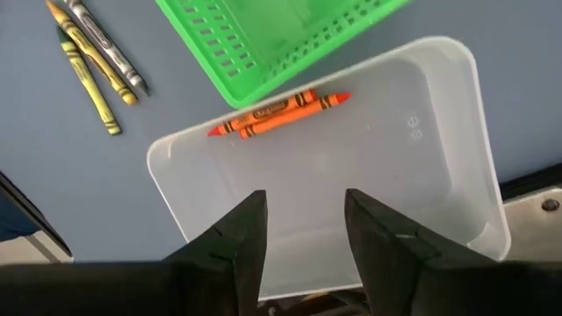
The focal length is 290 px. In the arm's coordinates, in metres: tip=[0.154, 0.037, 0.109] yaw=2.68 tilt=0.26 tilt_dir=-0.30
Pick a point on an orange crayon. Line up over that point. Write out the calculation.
Orange crayon: pixel (330, 101)
Spot straight below the gripper: (333, 125)
Offset right in the image ~ -0.002 m
Offset up in the image ~ 0.019 m
Image right, in the arm's axes = (cos(yaw), sin(yaw)) = (cos(2.68), sin(2.68)) = (-0.895, 0.445)
Image up, in the arm's axes = (-sin(yaw), cos(yaw)) = (-0.445, -0.895)
Move = offset right * image right + offset up * image up = -0.002 * (-0.895, 0.445) + 0.019 * (-0.445, -0.895) = (-0.007, -0.018) m
Target = tip + move = (0.154, 0.037) + (-0.007, -0.018) = (0.147, 0.019) m
Distance to move = sqrt((-0.007)**2 + (-0.018)**2) = 0.019 m
Lined up already (within 0.02 m)? 0.019 < 0.02, so yes
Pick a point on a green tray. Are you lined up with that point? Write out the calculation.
Green tray: pixel (256, 39)
Spot straight below the gripper: (333, 125)
Offset right in the image ~ -0.056 m
Offset up in the image ~ 0.058 m
Image right, in the arm's axes = (cos(yaw), sin(yaw)) = (cos(2.68), sin(2.68)) = (-0.895, 0.445)
Image up, in the arm's axes = (-sin(yaw), cos(yaw)) = (-0.445, -0.895)
Move = offset right * image right + offset up * image up = -0.056 * (-0.895, 0.445) + 0.058 * (-0.445, -0.895) = (0.024, -0.077) m
Target = tip + move = (0.154, 0.037) + (0.024, -0.077) = (0.178, -0.040) m
Distance to move = sqrt(0.024**2 + (-0.077)**2) = 0.081 m
Lined up (within 0.02 m)? 0.081 >= 0.02, so no
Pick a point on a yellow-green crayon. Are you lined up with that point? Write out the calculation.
Yellow-green crayon: pixel (76, 61)
Spot straight below the gripper: (333, 125)
Offset right in the image ~ -0.201 m
Offset up in the image ~ 0.043 m
Image right, in the arm's axes = (cos(yaw), sin(yaw)) = (cos(2.68), sin(2.68)) = (-0.895, 0.445)
Image up, in the arm's axes = (-sin(yaw), cos(yaw)) = (-0.445, -0.895)
Move = offset right * image right + offset up * image up = -0.201 * (-0.895, 0.445) + 0.043 * (-0.445, -0.895) = (0.161, -0.128) m
Target = tip + move = (0.154, 0.037) + (0.161, -0.128) = (0.315, -0.091) m
Distance to move = sqrt(0.161**2 + (-0.128)**2) = 0.206 m
Lined up (within 0.02 m)? 0.206 >= 0.02, so no
